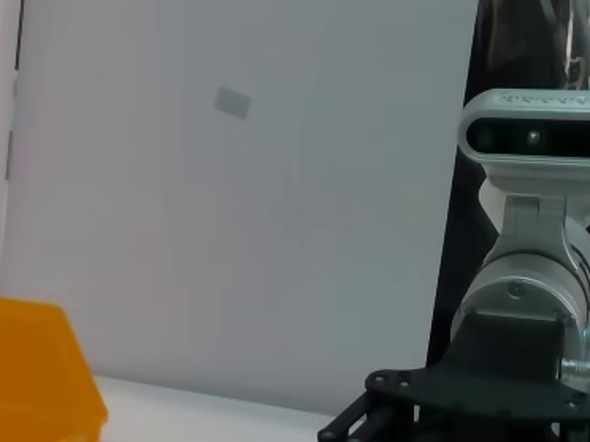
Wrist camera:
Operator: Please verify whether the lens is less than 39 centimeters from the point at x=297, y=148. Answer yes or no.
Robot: no
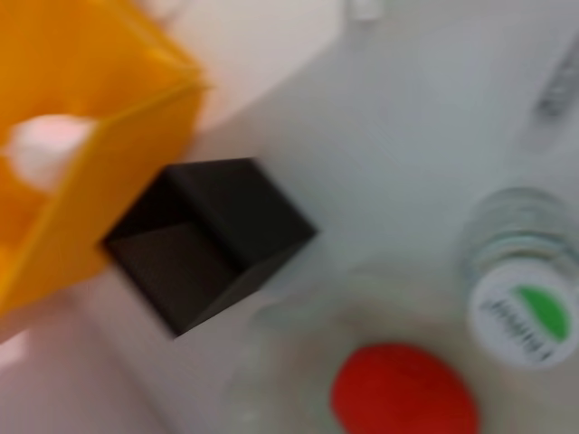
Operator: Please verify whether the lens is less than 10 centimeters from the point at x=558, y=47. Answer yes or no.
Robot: no
